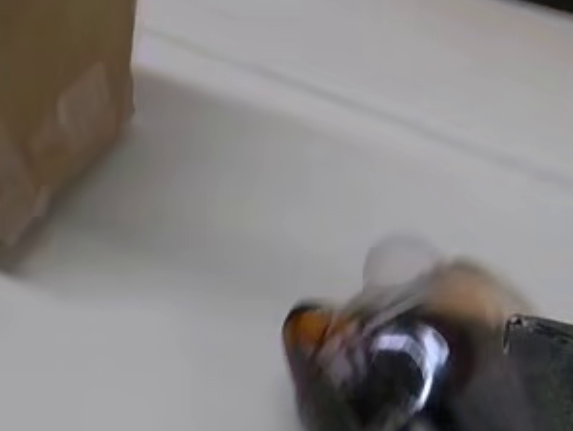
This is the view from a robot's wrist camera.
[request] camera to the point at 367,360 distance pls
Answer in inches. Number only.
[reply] 7.2
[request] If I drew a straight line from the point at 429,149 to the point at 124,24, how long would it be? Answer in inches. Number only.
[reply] 5.4
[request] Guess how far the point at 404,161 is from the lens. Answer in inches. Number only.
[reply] 12.5
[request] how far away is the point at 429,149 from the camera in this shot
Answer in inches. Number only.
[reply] 13.0
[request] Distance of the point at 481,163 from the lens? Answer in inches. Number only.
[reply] 12.9
